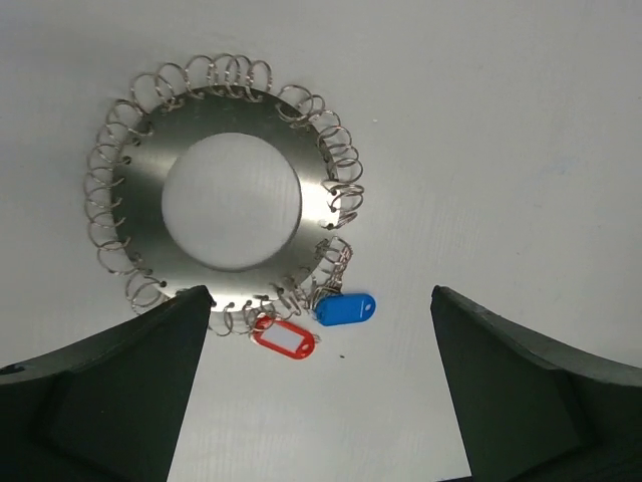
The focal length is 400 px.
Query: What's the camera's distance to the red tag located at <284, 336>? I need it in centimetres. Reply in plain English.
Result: The red tag located at <284, 336> sits 27.6 centimetres from the camera.
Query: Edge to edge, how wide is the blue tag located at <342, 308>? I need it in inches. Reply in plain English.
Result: The estimated width of the blue tag located at <342, 308> is 0.8 inches.
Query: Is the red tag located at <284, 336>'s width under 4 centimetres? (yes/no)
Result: Yes
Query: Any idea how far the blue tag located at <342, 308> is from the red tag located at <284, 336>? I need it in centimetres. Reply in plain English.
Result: The distance from the blue tag located at <342, 308> to the red tag located at <284, 336> is 4.6 centimetres.
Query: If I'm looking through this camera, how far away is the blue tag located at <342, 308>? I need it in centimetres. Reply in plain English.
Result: The distance between the lens and the blue tag located at <342, 308> is 28.3 centimetres.
